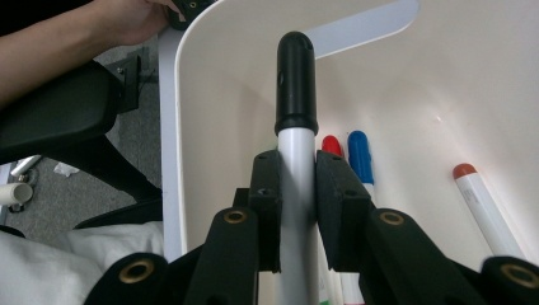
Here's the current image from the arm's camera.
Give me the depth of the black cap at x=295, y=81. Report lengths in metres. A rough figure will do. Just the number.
0.11

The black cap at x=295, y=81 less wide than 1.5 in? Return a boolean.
True

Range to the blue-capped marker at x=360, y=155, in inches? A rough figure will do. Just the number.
9

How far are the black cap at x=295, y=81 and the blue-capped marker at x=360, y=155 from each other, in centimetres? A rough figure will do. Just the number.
13

